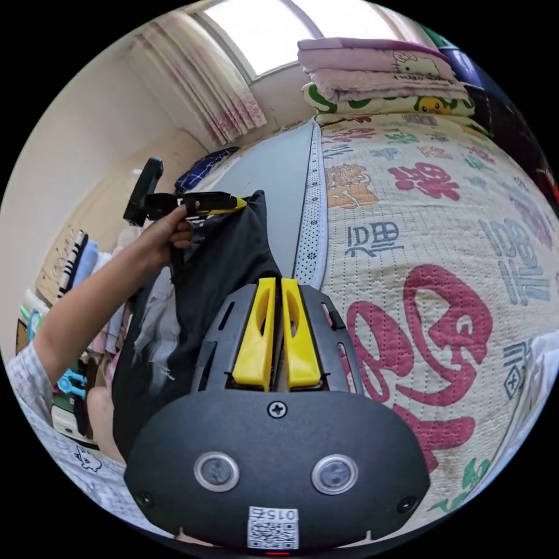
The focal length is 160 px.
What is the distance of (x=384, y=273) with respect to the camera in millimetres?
225

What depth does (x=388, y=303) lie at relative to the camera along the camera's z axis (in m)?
0.205

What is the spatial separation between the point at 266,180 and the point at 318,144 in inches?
15.13

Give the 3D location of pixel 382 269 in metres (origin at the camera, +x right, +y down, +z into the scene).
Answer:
(0.165, -0.023, 0.229)

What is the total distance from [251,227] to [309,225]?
0.441 ft

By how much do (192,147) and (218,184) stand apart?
1.904 m

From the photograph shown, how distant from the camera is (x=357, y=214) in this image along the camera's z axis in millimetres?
306

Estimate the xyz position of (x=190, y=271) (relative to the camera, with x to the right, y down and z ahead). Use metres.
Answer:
(-0.242, -0.035, 0.408)

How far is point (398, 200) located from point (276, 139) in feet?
4.283

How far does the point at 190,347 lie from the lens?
11.15 inches

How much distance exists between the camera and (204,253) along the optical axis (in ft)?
1.375

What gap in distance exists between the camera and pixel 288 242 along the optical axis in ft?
1.086

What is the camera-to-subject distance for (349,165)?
417mm

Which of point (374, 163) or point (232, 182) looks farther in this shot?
point (232, 182)

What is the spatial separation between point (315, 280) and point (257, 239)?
6.12 inches

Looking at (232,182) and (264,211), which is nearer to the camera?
(264,211)

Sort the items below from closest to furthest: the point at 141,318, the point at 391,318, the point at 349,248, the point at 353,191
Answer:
the point at 391,318, the point at 349,248, the point at 353,191, the point at 141,318

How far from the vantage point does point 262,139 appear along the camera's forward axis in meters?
1.470

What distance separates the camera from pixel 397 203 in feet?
0.900

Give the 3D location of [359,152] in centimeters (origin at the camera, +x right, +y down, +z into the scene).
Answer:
(29.8, -48.5, 44.4)

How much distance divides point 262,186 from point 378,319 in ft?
1.826

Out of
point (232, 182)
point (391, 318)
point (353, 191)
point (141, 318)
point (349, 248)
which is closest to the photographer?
point (391, 318)

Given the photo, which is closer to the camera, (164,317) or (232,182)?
(164,317)
